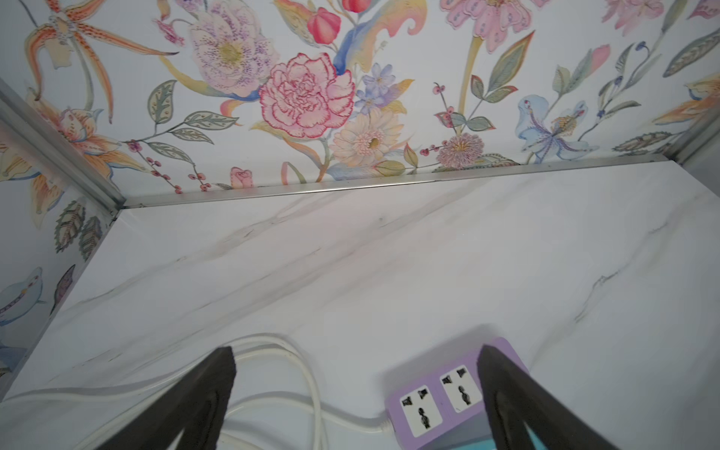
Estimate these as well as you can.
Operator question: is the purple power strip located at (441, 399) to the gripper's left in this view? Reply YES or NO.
NO

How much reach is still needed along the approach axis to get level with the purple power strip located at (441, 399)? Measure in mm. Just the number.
94

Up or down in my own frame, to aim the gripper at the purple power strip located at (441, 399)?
down

